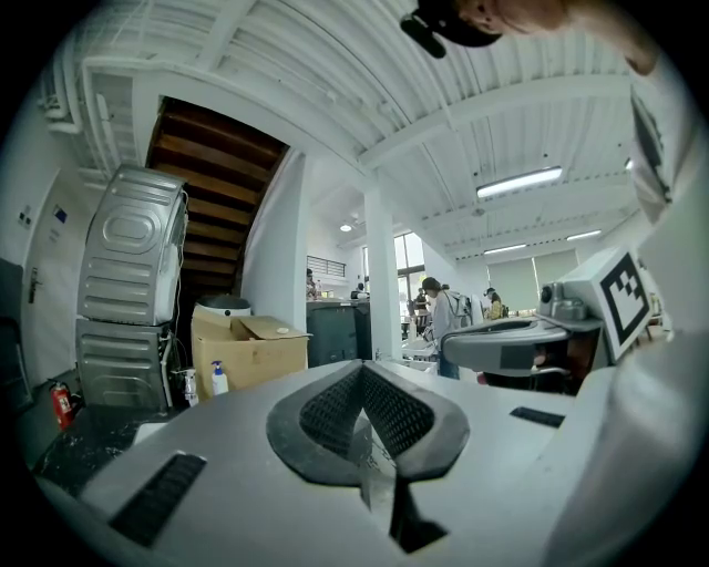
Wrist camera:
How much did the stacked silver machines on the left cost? I can't tell what they cost from a photo.
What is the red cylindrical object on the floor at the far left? A fire extinguisher
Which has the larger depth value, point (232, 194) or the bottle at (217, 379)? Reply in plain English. Between point (232, 194) and the bottle at (217, 379), the object deeper in the scene is point (232, 194).
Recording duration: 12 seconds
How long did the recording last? The recording lasted 12 seconds.
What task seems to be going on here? Someone seems to be handling or testing a gripper device in a workshop-like room.
